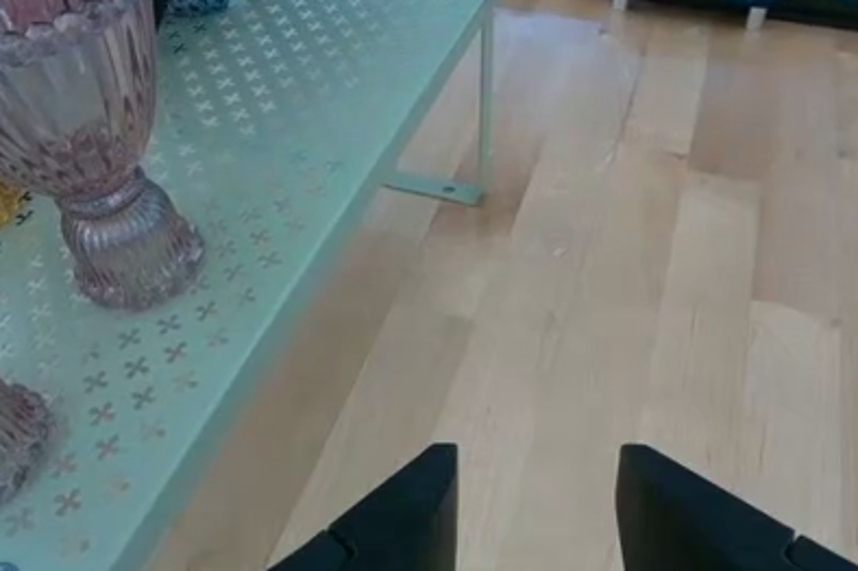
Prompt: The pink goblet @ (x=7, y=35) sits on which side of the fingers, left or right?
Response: Compared with the jaws, the pink goblet @ (x=7, y=35) is off to the left.

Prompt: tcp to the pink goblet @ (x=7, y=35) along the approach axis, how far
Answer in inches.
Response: The forward offset of the pink goblet @ (x=7, y=35) from the gripper's fingertips along the approach axis is 2.1 inches.

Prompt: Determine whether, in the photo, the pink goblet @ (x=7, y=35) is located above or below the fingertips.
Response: In the photo, the pink goblet @ (x=7, y=35) is above the fingertips.

